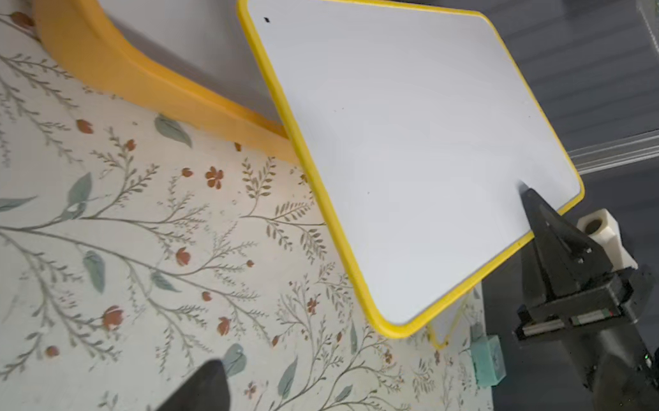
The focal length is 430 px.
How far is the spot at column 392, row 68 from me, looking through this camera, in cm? 29.4 centimetres
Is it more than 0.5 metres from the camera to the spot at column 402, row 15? no
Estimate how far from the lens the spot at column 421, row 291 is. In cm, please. 23.7 centimetres
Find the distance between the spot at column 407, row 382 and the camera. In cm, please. 52.2 centimetres
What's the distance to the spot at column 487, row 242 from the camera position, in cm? 27.7 centimetres
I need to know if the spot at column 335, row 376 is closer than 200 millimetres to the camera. no
